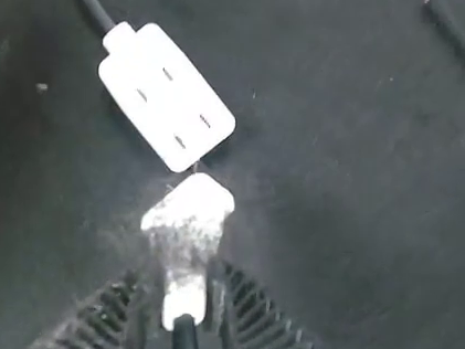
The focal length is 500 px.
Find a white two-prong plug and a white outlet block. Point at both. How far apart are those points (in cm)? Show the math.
White two-prong plug: pixel (187, 228), depth ≈ 11.5 cm
White outlet block: pixel (165, 95), depth ≈ 18.7 cm
Difference in the image plane ≈ 4.8 cm
Depth difference = 18.7 − 11.5 = 7.2 cm
Distance = √(difference in the image plane² + depth difference²) = √(4.8² + 7.2²) = 8.7 cm
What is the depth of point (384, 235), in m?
0.214
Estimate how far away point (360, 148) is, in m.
0.207
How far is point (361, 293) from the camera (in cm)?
21.9
